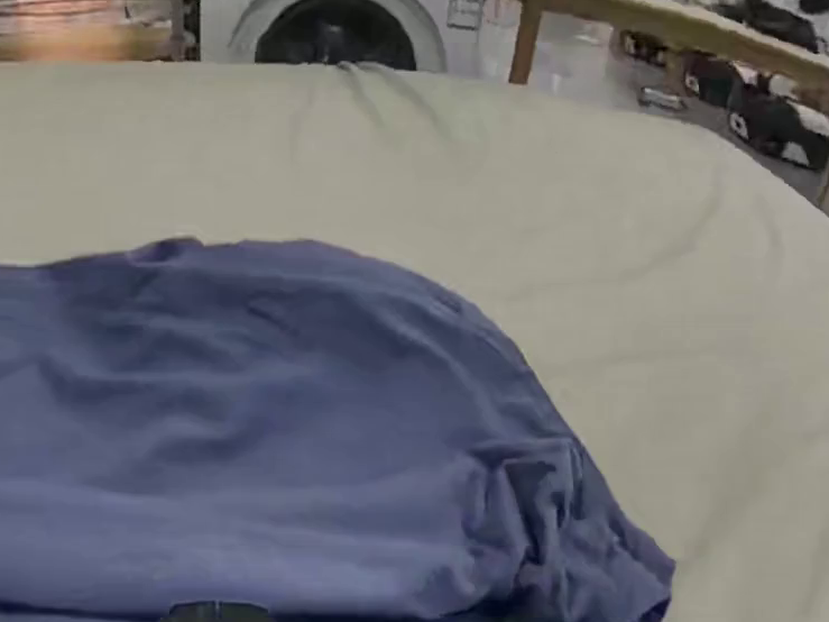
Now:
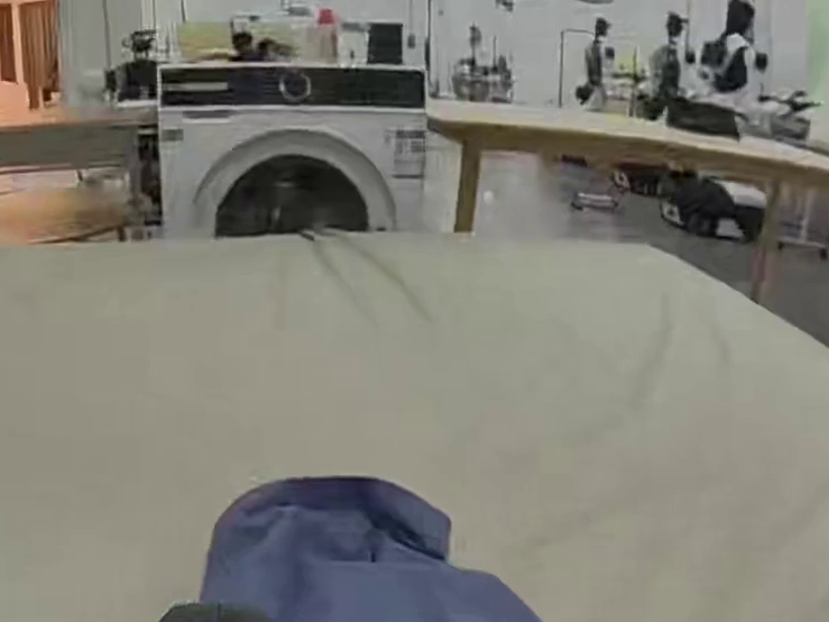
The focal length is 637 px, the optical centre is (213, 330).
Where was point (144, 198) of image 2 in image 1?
[186, 33]
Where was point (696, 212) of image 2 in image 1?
[764, 131]
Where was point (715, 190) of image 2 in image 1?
[786, 110]
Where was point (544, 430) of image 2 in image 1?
[562, 267]
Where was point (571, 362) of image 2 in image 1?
[604, 210]
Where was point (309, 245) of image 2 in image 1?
[342, 74]
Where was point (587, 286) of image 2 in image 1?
[634, 149]
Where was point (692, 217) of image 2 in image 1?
[760, 135]
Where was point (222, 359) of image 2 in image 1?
[221, 161]
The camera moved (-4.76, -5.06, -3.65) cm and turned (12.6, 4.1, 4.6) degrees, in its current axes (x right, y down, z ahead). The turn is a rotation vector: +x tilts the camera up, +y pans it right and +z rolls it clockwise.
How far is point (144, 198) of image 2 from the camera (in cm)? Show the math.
Match in image 1: (186, 33)
Lens distortion: too large to triangulate
Depth by eye ≈ 169.6 cm
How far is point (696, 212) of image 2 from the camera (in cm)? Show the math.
Match in image 1: (764, 131)
Lens distortion: too large to triangulate
Depth by eye ≈ 314.0 cm
